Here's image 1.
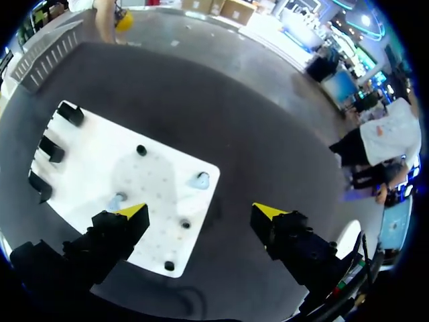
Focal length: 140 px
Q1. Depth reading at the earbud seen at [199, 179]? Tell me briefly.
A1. 15.7 cm, roughly.

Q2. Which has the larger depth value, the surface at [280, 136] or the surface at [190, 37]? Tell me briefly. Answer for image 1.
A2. That's the surface at [190, 37].

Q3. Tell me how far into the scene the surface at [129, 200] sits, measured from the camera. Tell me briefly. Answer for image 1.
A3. About 14.1 cm.

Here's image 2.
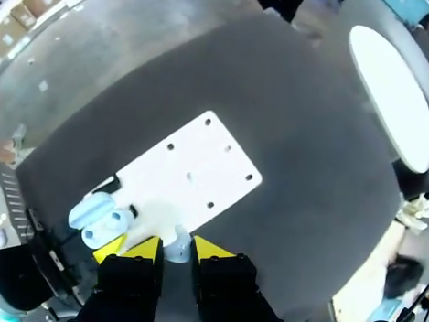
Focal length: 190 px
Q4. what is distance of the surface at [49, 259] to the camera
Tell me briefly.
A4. Roughly 12.9 cm.

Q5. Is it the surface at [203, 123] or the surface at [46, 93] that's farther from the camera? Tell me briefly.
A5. The surface at [46, 93] sits farther back.

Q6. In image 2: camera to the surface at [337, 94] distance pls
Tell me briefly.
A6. I'd estimate 38.2 cm.

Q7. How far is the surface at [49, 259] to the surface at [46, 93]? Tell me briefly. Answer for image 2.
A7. Roughly 170.6 cm.

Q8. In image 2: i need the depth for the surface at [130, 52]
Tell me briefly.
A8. 120.3 cm, roughly.

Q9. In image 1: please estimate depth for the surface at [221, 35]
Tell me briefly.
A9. Close to 32.1 cm.

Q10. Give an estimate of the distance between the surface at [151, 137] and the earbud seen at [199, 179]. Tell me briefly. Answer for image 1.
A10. 8.2 cm

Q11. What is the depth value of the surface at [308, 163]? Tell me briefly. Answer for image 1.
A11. I'd say 22.9 cm.

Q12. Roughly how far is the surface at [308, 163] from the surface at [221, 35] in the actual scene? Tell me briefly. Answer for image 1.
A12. My estimate is 42.8 cm.

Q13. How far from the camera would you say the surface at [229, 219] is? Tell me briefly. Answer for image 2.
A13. It's roughly 31.8 cm from the lens.

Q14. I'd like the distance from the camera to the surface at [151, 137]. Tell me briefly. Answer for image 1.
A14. The camera is 17.3 cm from the surface at [151, 137].

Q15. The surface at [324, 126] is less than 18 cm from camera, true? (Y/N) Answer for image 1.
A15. N.

